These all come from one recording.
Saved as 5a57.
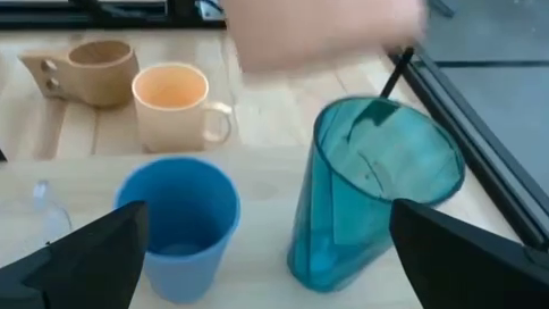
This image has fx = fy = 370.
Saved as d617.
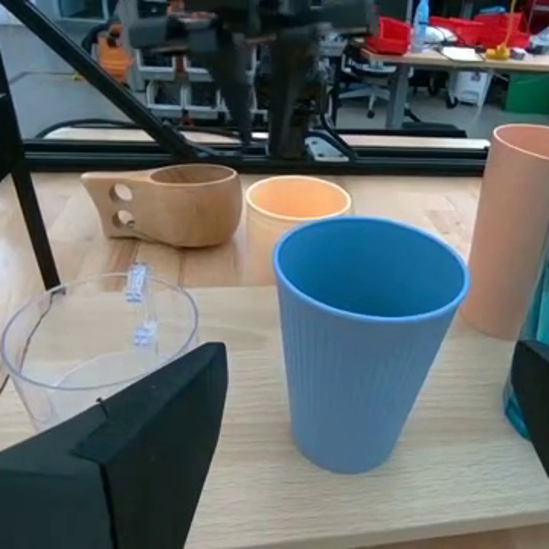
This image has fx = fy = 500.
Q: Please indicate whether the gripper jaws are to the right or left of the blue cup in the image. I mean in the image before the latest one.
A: right
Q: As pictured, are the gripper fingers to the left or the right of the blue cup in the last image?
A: left
